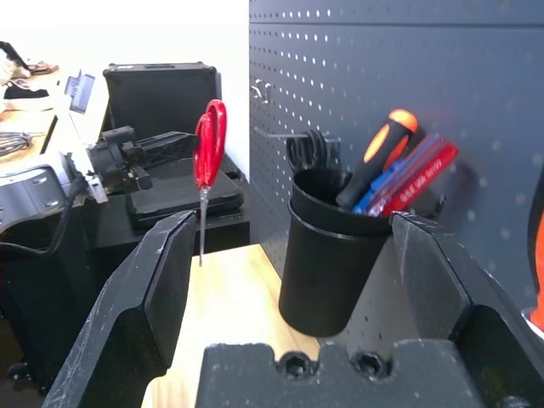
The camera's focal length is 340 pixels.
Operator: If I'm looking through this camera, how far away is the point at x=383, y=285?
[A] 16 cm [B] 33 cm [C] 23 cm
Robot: B
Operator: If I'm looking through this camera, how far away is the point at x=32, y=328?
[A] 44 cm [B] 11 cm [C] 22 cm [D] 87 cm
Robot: D
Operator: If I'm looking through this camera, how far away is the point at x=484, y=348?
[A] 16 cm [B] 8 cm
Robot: B
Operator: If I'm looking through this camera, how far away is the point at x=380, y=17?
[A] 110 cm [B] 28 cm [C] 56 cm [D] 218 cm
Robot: B
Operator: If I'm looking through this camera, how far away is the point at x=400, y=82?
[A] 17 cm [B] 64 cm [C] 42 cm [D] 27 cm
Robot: D
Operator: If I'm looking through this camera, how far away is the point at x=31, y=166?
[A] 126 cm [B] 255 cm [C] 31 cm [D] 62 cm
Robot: C
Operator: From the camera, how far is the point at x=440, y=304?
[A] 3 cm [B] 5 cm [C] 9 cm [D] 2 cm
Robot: C
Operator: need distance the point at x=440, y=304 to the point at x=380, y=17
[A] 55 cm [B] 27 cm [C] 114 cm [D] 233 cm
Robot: B
